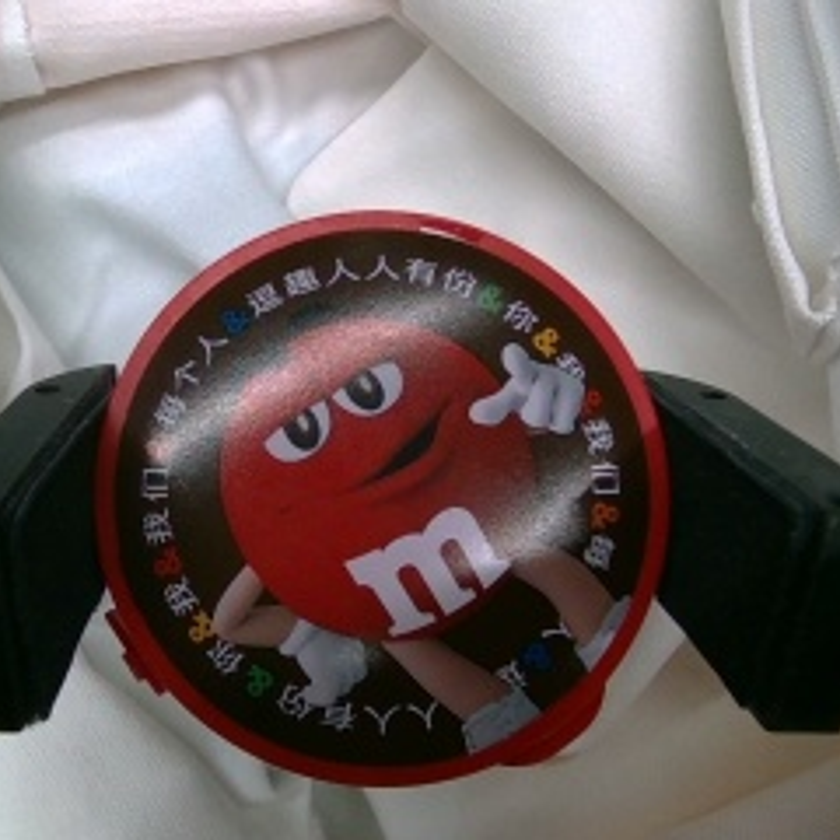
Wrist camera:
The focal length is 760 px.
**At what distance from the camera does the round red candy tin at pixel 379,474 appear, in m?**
The camera is 0.08 m from the round red candy tin at pixel 379,474.

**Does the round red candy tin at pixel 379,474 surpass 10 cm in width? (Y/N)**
N

